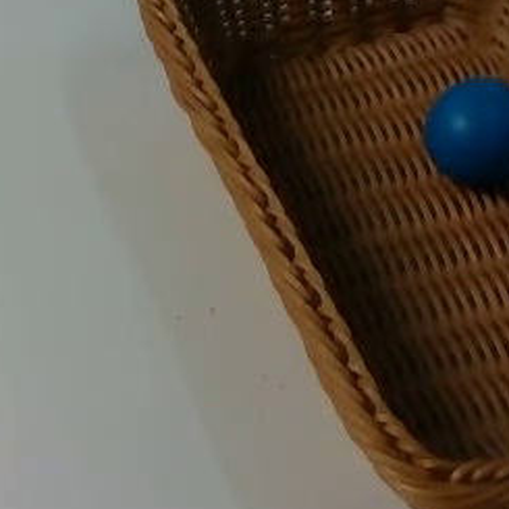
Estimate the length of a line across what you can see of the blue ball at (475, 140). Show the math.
Physical size: about 4.5 cm
Edges: (455, 181), (505, 81)
Apparent size = sqrt((505 - 455)^2 + (181 - 81)^2) = 112 px
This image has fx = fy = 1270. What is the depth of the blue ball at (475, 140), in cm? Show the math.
Distance = focal length * physical size / apparent size = 1270 * 4.5 / 112 = 51.0 cm
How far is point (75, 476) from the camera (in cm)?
45.4
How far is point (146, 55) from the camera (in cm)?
60.9
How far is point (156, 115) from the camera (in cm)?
58.0
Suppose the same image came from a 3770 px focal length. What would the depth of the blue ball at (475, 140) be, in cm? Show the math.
Distance = focal length * physical size / apparent size = 3770 * 4.5 / 112 = 151.5 cm
